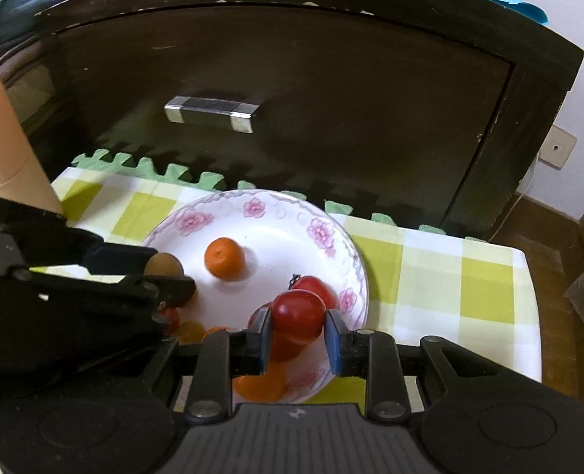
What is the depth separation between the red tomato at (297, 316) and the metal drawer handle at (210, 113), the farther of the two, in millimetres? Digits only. 106
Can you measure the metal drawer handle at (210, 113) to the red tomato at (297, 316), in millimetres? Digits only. 192
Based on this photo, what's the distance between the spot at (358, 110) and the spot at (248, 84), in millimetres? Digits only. 93
